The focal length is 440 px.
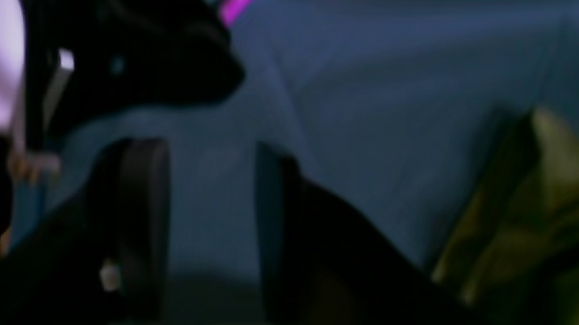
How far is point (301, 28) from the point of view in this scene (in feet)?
1.024

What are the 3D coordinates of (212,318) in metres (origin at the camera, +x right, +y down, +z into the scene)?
(-0.038, 0.076, 0.210)

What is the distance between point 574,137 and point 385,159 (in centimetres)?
9.6

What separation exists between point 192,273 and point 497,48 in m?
0.242

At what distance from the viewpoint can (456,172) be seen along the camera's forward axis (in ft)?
0.867

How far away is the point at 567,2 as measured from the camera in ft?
1.125

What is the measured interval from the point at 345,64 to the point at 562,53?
138 millimetres

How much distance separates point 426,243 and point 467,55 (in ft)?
0.448

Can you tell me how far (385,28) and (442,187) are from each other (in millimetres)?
121

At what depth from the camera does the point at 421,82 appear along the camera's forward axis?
29.5 cm

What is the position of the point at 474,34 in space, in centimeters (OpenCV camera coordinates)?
(11.9, -8.4, 32.1)

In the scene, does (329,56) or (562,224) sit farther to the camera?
(329,56)

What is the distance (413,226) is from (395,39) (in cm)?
13.3

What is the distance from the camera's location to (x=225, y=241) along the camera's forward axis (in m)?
0.231

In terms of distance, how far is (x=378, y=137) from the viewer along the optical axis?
0.271 meters

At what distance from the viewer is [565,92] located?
0.301 m

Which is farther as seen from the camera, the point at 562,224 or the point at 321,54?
the point at 321,54

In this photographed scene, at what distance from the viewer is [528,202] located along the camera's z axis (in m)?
0.243

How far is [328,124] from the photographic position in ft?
0.896

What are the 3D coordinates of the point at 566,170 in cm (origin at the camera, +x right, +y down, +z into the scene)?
(13.7, 0.5, 25.2)
